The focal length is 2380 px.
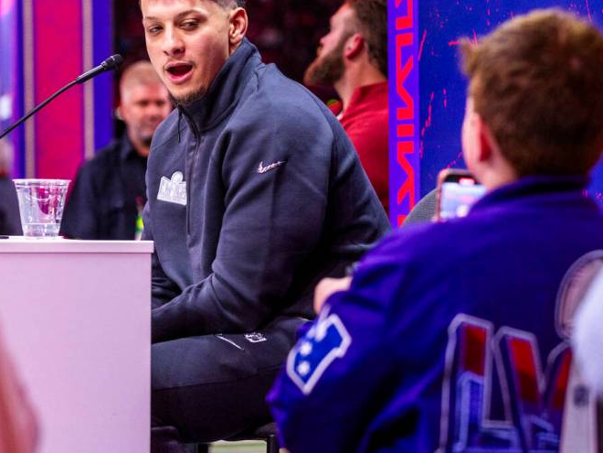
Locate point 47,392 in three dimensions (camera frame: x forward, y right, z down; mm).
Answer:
(4295, -459, 298)

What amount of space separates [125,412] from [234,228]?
1.85ft

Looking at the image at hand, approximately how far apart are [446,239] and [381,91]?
555 centimetres

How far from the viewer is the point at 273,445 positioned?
528 centimetres

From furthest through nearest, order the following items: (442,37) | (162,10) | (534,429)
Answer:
(442,37), (162,10), (534,429)

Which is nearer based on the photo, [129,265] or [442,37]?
[129,265]

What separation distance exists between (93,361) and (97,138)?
11.1m

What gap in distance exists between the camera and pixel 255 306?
15.9 ft

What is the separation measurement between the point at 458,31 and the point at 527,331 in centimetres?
372

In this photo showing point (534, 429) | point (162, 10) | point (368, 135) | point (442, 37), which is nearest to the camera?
point (534, 429)

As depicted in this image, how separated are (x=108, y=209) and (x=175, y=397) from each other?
5545 millimetres

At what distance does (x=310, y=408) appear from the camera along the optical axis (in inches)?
113

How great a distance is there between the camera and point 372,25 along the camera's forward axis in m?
8.48

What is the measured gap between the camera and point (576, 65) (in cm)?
277

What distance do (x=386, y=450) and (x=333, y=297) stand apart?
0.19m

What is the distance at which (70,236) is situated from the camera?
10.4m

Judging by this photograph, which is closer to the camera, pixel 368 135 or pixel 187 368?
pixel 187 368

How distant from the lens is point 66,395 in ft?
14.2

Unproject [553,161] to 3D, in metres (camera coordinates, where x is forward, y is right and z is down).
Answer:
(2.80, 0.30, -0.08)

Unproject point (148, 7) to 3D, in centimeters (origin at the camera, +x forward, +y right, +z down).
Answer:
(539, -35, -49)

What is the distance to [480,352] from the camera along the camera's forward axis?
104 inches

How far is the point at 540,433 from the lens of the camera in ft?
8.77

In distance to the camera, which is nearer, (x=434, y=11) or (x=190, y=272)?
(x=190, y=272)
